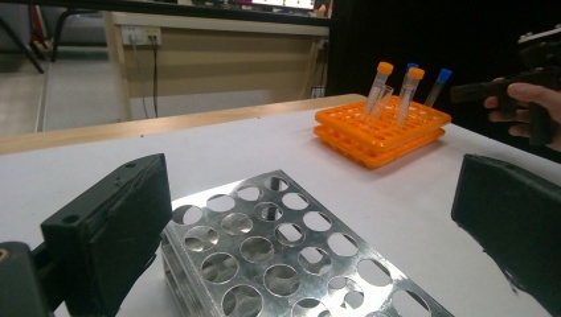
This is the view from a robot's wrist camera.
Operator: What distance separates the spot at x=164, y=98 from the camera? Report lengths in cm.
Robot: 207.6 centimeters from the camera.
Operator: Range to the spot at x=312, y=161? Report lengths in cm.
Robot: Roughly 41.0 centimeters.
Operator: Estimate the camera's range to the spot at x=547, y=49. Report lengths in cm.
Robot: 39.1 centimeters, roughly.
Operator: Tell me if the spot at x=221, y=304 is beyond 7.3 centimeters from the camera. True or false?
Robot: true
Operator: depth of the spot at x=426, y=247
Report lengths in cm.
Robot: It's 28.7 centimeters away.
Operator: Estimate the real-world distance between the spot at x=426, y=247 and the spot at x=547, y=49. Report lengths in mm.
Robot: Approximately 340 millimeters.
